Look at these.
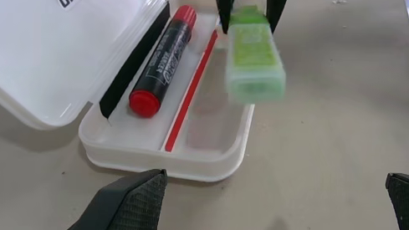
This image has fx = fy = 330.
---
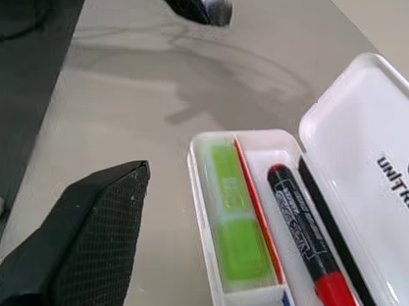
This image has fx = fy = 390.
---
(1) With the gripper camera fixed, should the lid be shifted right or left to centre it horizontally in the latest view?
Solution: left
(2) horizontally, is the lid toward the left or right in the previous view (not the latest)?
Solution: left
